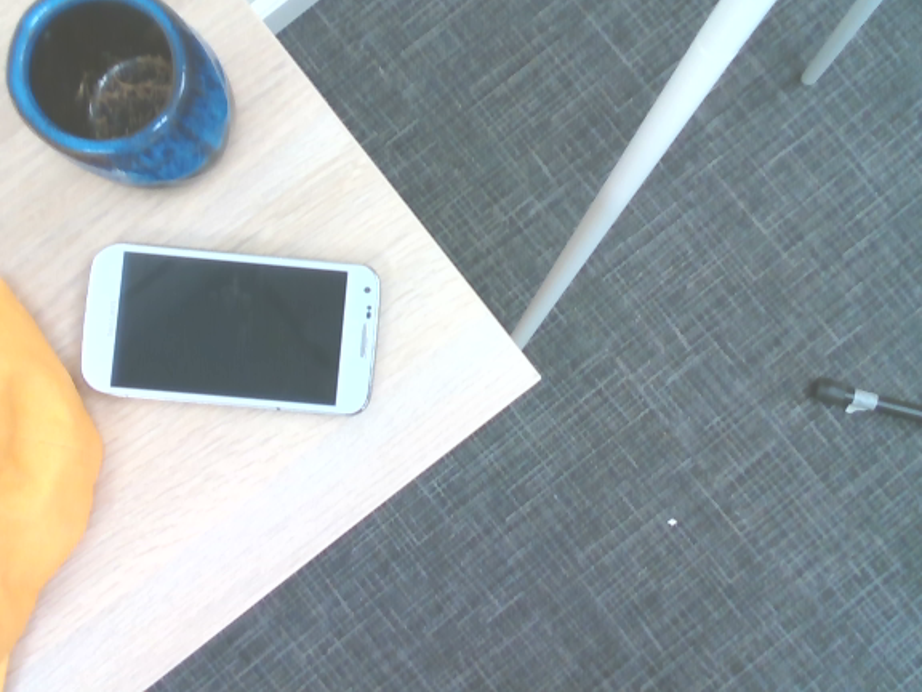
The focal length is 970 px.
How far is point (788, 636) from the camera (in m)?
1.146
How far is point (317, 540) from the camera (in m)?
0.428
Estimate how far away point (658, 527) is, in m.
1.153
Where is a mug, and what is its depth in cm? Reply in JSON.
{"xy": [116, 84], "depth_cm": 42.7}
